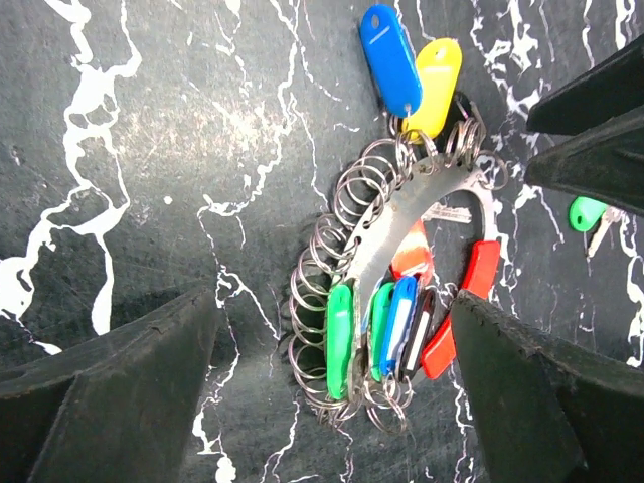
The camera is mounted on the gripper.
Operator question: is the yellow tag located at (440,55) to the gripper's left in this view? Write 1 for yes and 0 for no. 0
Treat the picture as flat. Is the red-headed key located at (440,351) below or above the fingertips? In the picture, the red-headed key located at (440,351) is below the fingertips.
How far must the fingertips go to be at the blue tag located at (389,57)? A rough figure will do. My estimate: 109 millimeters.
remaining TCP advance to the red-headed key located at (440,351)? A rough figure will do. Estimated 21 millimeters.
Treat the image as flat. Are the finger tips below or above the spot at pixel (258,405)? The finger tips appear above the spot at pixel (258,405) in the image.
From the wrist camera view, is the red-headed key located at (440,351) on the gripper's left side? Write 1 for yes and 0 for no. 0
